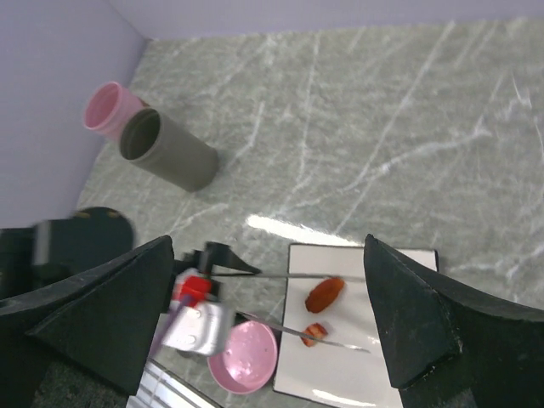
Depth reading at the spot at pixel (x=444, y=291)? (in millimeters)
84

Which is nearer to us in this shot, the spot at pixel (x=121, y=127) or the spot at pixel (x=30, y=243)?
spot at pixel (x=30, y=243)

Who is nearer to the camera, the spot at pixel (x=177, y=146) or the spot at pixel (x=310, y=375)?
spot at pixel (x=310, y=375)

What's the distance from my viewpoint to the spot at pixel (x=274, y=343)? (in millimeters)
491

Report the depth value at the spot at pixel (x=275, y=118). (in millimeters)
647

